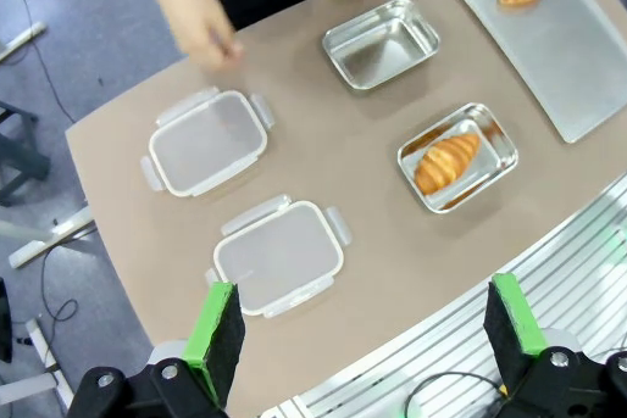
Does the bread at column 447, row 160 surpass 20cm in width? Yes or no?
No.
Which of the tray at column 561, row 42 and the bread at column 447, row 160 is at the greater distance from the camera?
The tray.
